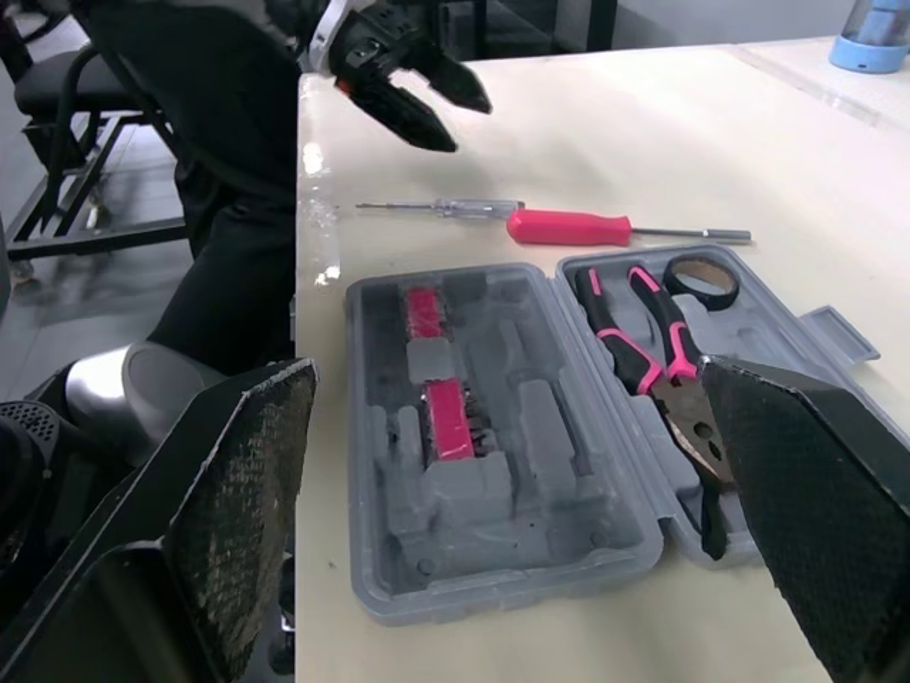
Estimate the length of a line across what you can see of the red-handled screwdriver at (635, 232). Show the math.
Real size ≈ 16.7 cm
Edges: (506, 224), (749, 240)
Apparent size = √((749 − 506)² + (240 − 224)²) = 244 px
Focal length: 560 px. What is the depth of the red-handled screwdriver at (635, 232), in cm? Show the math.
Distance = focal length × real size ÷ apparent size = 560 × 16.7 ÷ 244 = 38.3 cm
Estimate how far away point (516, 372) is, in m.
0.286
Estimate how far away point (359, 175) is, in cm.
47.7
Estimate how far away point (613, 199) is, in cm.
43.1
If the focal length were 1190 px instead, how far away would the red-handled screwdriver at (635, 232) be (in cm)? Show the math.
Distance = focal length × real size ÷ apparent size = 1190 × 16.7 ÷ 244 = 81.4 cm
